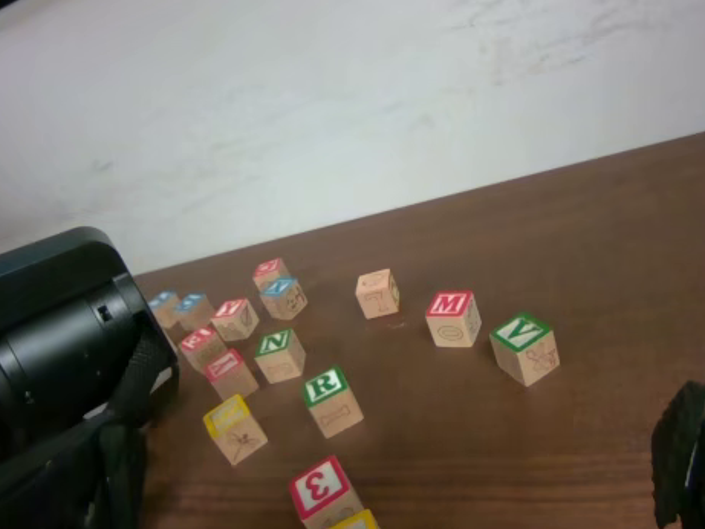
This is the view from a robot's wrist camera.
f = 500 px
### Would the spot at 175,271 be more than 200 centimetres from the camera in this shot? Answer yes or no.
No.

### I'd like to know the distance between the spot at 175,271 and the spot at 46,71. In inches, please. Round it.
That's roughly 12 inches.

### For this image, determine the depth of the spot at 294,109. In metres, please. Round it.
That's 0.60 metres.

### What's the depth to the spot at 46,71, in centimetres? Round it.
Looks like 65 centimetres.

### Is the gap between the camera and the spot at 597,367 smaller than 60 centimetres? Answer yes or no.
Yes.

